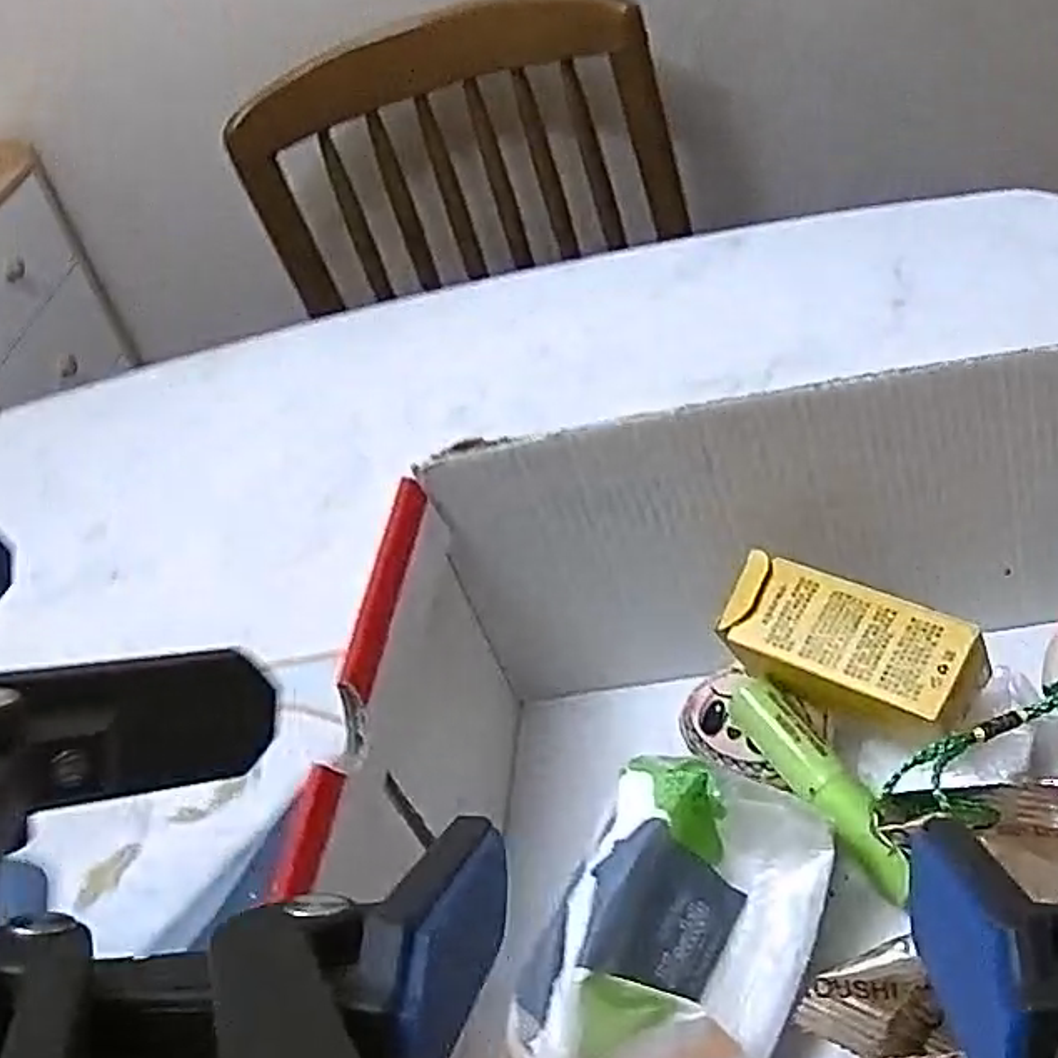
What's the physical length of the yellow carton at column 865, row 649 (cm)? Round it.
8 centimeters
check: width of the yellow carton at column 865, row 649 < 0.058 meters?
yes
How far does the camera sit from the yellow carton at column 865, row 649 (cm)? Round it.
35 centimeters
